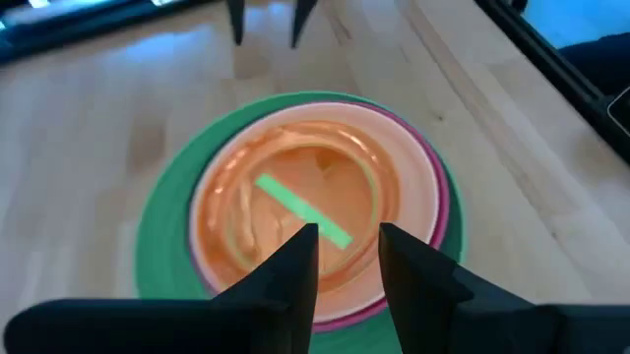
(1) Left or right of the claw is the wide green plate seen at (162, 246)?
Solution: Looks like left.
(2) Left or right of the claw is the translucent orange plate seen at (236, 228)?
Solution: Looks like left.
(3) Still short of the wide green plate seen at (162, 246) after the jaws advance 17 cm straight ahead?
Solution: No
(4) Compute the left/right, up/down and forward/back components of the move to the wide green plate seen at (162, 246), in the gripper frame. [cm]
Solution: The hand-frame displacement from the fingertips to the wide green plate seen at (162, 246) is 13.5 cm left, 8.2 cm down and 12.4 cm forward.
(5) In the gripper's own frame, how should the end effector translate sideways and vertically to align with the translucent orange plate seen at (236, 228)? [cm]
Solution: It's 7.3 cm left and 6.4 cm down in the gripper's frame.
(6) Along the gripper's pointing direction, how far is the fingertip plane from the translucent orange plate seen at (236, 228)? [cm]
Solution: 12.2 cm ahead.
